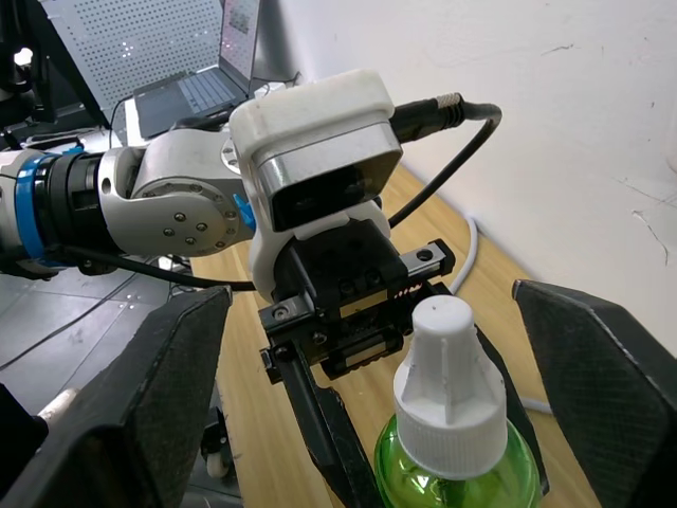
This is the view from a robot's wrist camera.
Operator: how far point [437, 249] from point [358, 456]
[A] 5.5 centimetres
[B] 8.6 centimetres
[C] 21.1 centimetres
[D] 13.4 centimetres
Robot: [B]
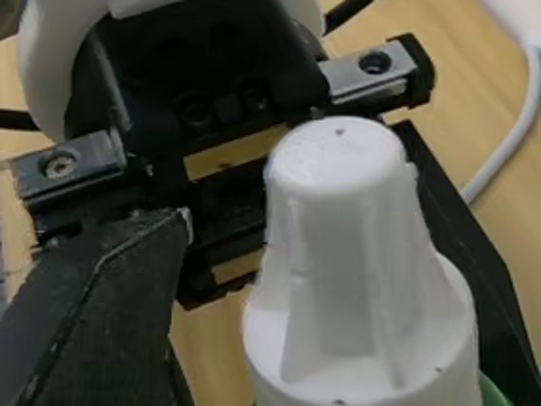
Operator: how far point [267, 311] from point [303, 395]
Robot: 1.1 centimetres
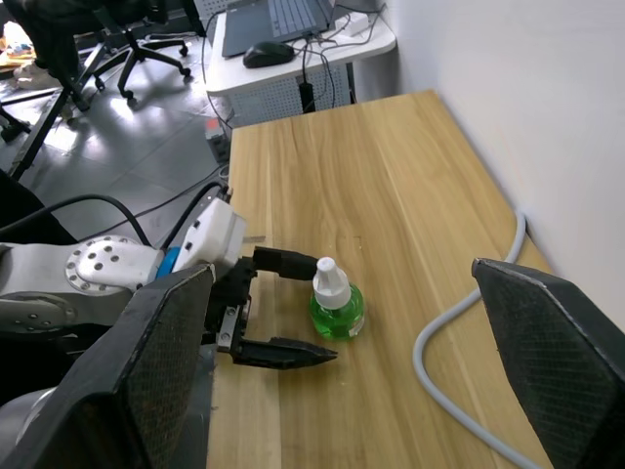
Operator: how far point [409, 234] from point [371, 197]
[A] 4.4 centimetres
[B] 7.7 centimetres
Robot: [B]
